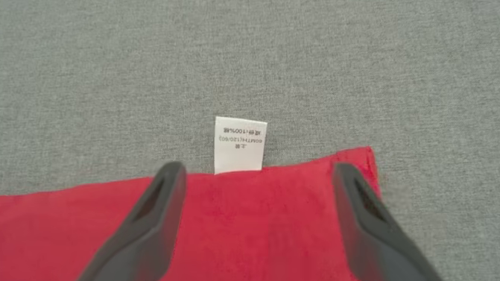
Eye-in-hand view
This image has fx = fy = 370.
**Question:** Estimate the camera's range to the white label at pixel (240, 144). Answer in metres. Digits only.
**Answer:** 0.194

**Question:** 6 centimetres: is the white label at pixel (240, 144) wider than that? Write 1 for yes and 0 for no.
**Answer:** 0

